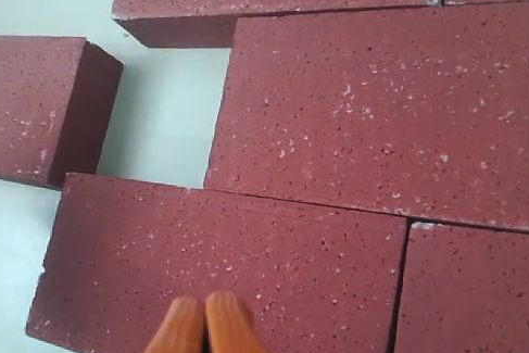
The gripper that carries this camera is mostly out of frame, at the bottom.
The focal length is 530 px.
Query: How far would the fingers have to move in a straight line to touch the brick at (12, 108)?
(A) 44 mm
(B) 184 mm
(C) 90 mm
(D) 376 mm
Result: (D)
